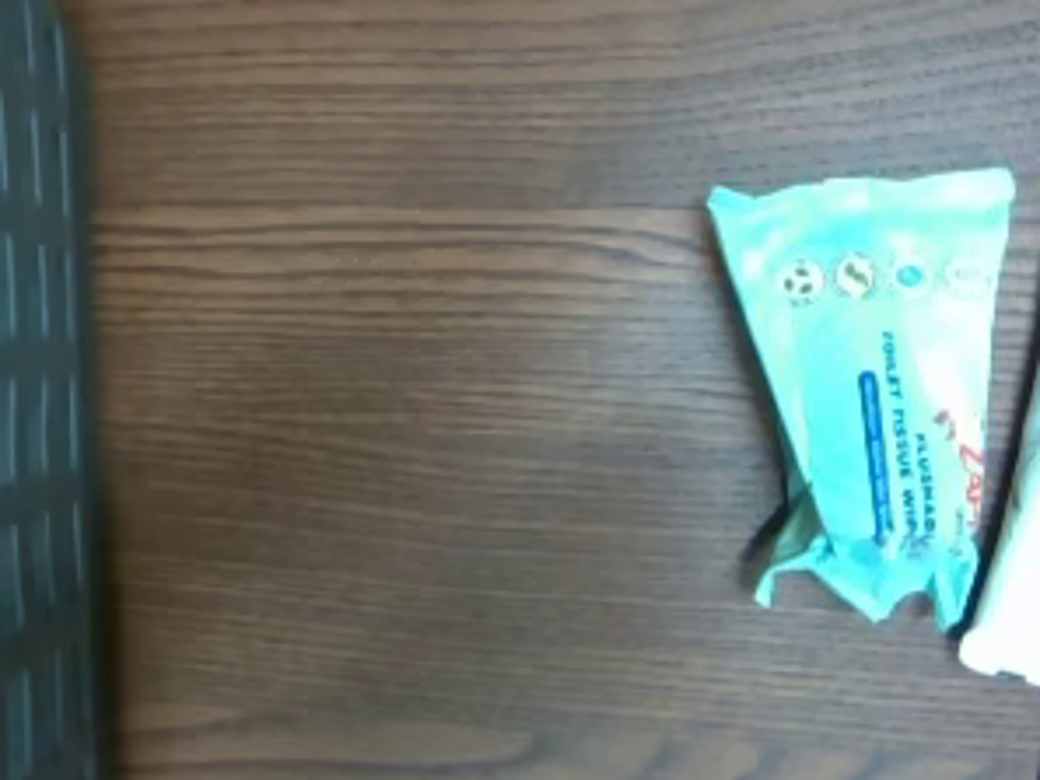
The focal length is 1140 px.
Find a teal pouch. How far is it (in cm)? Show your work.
Pixel: (859, 257)
Edge pixels: (860, 178), (889, 614)
Size in pixels = √((889 - 860)² + (614 - 178)²) = 437 px
Physical size ≈ 12.2 cm
Depth = focal length × physical size / size in pixels = 1140 × 12.2 / 437 = 31.8 cm
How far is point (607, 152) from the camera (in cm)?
35.5
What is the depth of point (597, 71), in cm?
35.6
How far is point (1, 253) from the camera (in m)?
0.30
